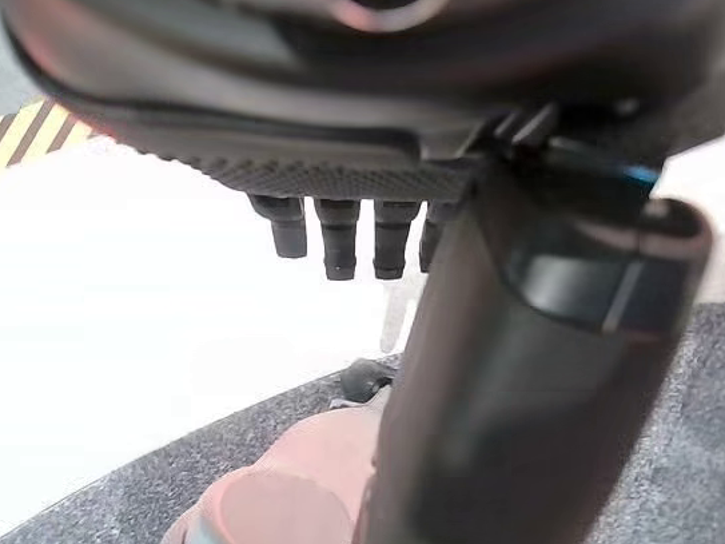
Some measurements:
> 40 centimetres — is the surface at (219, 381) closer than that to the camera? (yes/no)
no
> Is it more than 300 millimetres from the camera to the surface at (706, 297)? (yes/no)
yes
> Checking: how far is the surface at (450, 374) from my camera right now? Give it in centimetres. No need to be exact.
6
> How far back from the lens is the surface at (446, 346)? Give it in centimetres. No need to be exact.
6
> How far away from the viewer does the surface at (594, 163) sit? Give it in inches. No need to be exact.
2
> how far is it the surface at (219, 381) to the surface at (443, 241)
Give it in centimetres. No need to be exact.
49
